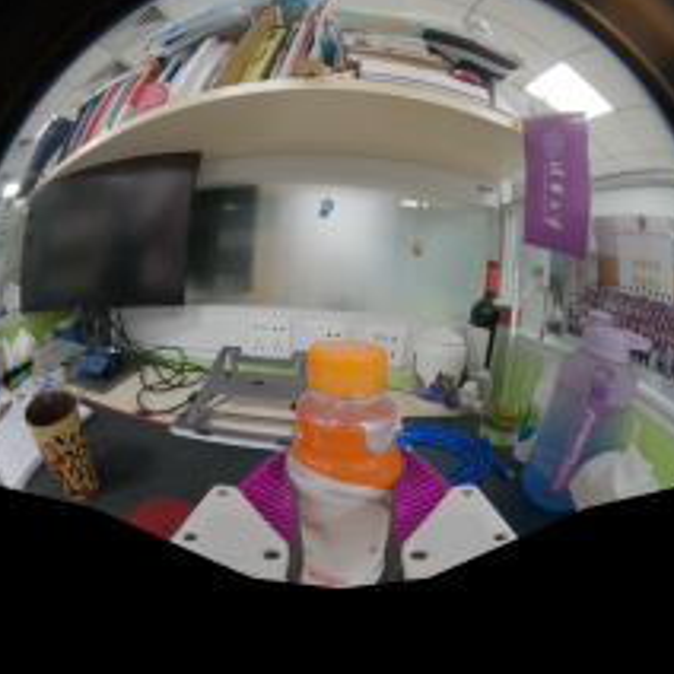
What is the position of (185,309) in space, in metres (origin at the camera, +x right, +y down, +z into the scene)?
(-0.322, -0.057, 0.528)

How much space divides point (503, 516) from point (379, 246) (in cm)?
50.5

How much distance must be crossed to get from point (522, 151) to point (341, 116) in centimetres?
29.6

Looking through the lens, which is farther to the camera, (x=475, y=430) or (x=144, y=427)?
(x=475, y=430)

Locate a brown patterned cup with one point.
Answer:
(65,446)

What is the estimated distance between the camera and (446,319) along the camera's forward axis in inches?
22.38

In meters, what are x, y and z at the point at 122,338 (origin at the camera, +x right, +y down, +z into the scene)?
(-0.505, 0.005, 0.505)

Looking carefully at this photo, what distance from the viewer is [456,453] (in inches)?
13.51

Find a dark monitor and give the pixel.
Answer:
(112, 230)

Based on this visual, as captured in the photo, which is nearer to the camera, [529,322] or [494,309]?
[529,322]

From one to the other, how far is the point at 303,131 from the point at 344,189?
0.157 m

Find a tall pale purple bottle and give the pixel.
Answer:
(577, 411)

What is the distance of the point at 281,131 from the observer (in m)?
0.365

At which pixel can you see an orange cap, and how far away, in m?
(348, 370), 0.095 m

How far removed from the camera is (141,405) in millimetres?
373

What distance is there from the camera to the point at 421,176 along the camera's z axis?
1.570ft

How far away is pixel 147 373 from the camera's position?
19.92 inches

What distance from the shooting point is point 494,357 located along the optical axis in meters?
0.440

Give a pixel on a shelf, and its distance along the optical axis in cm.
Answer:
(287,116), 31.1 cm

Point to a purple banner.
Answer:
(557,179)

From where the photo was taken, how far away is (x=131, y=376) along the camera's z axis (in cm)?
48.1

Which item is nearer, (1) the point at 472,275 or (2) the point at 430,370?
(2) the point at 430,370

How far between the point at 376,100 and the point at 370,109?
3.0cm
